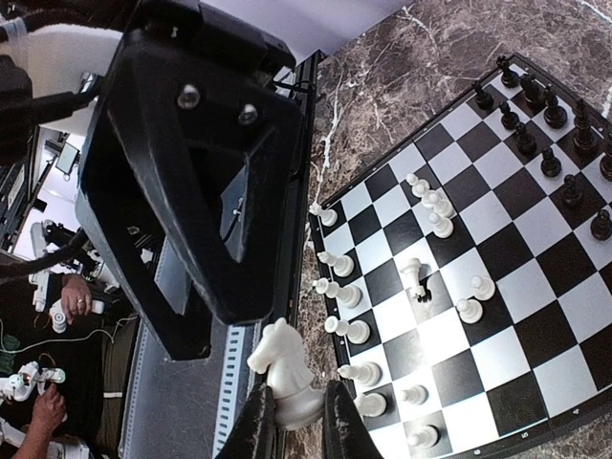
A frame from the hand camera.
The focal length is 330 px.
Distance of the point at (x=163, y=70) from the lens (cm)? 7.8 cm
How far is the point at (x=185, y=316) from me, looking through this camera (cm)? 10.5 cm
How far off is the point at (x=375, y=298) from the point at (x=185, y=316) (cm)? 18.5 cm
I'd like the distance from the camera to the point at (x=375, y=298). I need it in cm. 25.7 cm
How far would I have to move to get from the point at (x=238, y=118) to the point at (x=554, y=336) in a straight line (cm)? 20.2 cm
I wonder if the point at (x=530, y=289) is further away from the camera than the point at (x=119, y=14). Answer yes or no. yes
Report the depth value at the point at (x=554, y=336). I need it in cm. 14.5 cm
